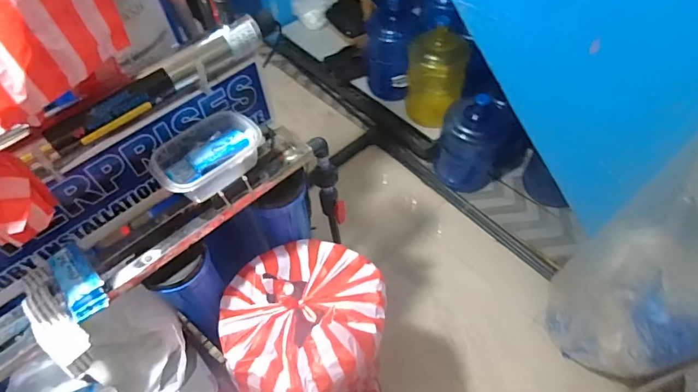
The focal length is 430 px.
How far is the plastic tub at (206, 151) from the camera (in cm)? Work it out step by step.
Edges: (162, 187), (258, 125)
Physical size ≈ 19.8 cm
Size in the image = √((258 − 162)² + (187 − 125)²) = 114 px
Depth = focal length × physical size / size in the image = 430 × 19.8 / 114 = 74.7 cm
